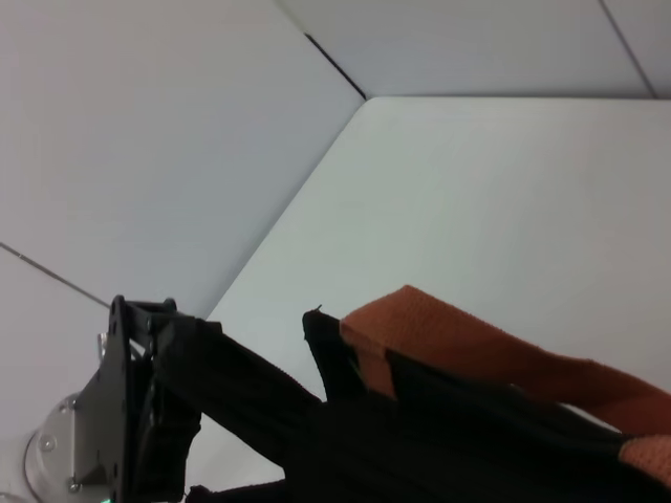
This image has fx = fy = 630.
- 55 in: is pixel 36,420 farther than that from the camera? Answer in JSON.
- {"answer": false}
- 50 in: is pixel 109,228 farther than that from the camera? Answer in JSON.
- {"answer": false}
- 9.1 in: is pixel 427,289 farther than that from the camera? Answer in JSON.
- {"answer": true}
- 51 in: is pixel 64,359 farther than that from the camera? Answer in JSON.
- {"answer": false}
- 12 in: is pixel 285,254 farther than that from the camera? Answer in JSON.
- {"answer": true}
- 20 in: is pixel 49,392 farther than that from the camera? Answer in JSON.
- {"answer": true}
